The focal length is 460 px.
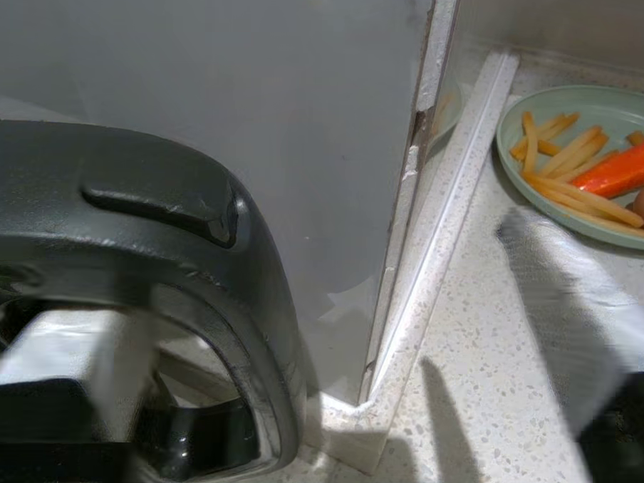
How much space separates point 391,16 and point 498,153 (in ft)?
1.104

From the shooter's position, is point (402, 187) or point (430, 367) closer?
point (402, 187)

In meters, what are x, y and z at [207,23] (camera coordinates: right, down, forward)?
(-0.026, -0.050, 0.106)

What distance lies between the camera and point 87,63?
0.129 meters

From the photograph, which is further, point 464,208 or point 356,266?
point 464,208

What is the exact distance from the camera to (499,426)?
272 millimetres

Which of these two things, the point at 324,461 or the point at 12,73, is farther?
the point at 324,461

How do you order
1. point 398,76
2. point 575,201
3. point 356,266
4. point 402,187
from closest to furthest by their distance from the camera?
point 398,76 < point 402,187 < point 356,266 < point 575,201

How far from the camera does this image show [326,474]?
0.252 m

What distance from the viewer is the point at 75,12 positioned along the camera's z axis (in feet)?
0.386

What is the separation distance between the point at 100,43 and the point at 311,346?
0.140 metres

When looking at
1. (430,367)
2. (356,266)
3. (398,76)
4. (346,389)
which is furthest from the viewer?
(430,367)

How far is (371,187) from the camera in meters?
0.123

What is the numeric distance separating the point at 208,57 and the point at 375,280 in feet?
0.272

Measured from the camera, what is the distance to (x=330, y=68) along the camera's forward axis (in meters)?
0.102

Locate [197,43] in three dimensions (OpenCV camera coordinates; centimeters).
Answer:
(-3.0, -4.8, 11.1)

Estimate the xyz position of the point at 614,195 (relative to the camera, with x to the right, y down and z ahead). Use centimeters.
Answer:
(23.1, -3.6, 37.8)

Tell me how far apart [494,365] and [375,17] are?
26.0cm

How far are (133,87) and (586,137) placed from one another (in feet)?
1.339

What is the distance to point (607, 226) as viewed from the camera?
354 millimetres

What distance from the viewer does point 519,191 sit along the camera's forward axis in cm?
40.1

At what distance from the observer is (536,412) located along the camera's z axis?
27.8 cm
